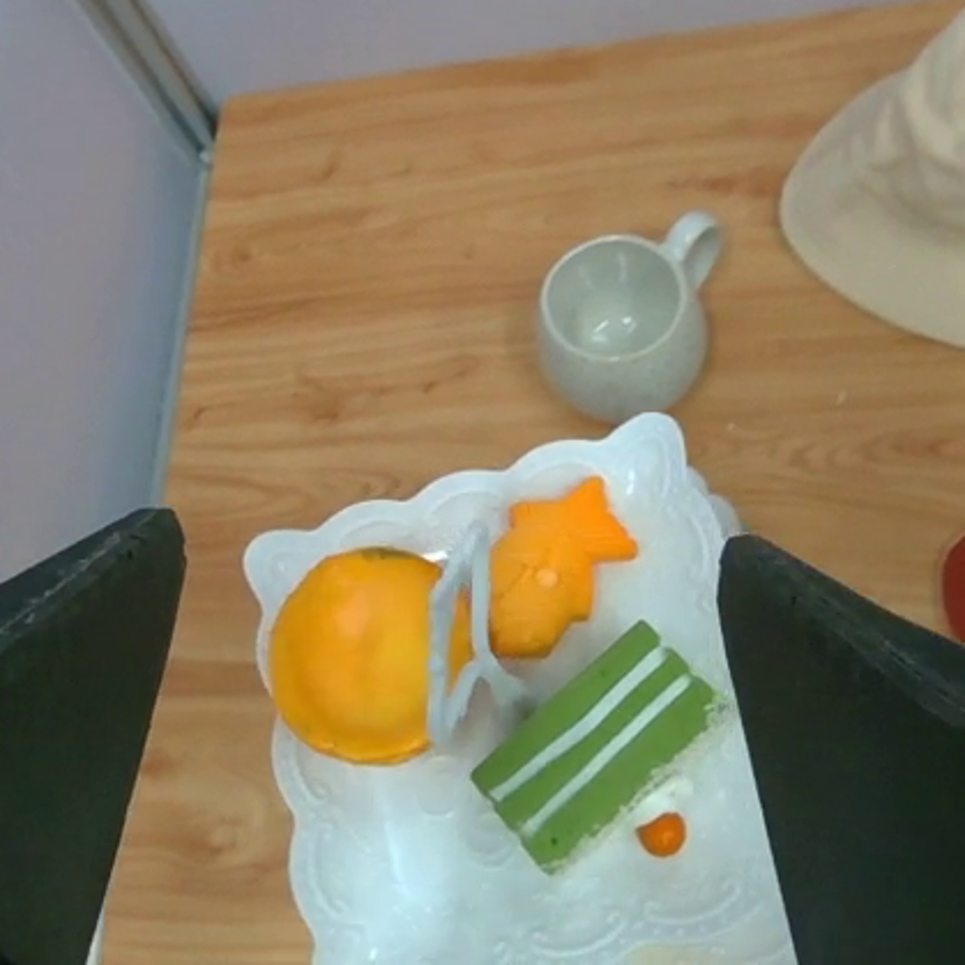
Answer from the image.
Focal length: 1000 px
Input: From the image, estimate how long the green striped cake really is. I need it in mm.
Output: 63mm
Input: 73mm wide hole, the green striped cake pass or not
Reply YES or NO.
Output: YES
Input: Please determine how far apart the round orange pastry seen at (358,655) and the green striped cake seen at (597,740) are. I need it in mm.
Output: 69mm
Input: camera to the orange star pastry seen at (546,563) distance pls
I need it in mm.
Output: 294mm
